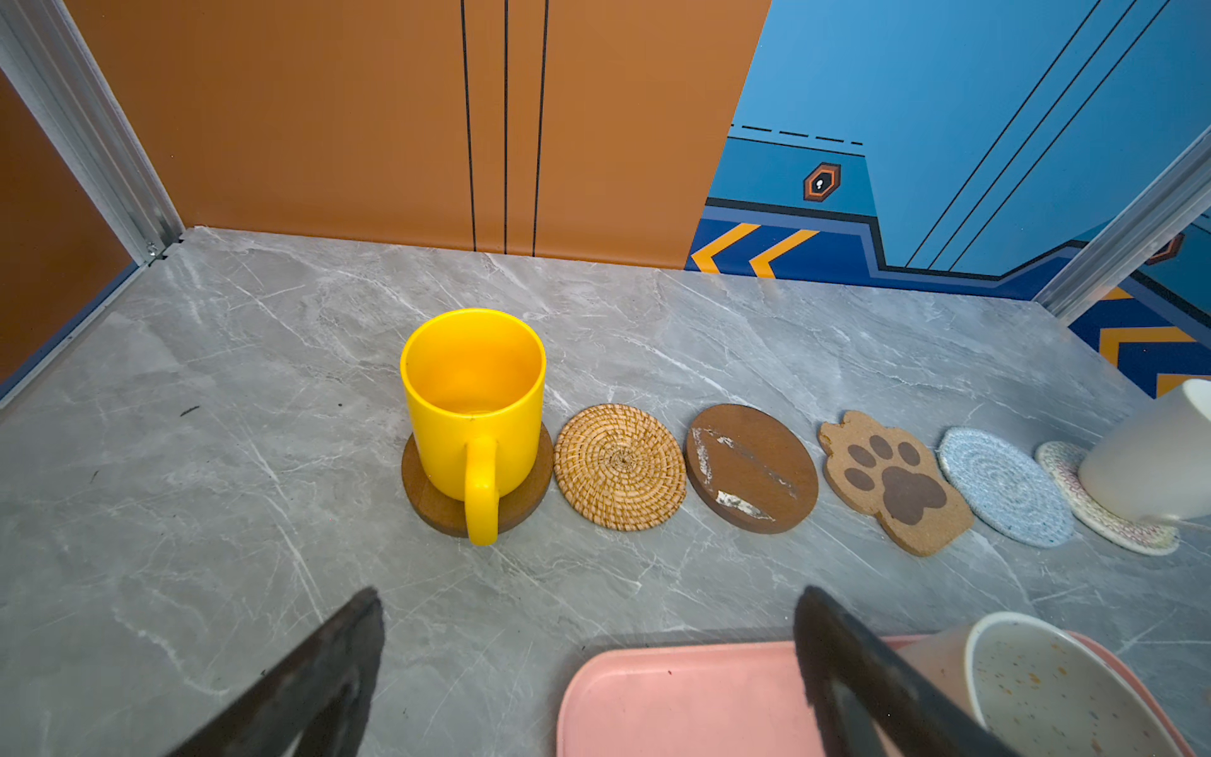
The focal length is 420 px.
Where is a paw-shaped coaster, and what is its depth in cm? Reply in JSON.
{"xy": [880, 469], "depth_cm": 36.8}
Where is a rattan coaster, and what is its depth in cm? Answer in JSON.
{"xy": [620, 466], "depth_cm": 33.4}
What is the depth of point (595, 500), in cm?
31.1
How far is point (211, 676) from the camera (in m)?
0.22
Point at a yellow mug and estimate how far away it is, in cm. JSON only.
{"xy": [473, 361], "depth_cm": 28.8}
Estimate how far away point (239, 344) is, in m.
0.36
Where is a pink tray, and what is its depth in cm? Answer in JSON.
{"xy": [675, 700], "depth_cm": 24.1}
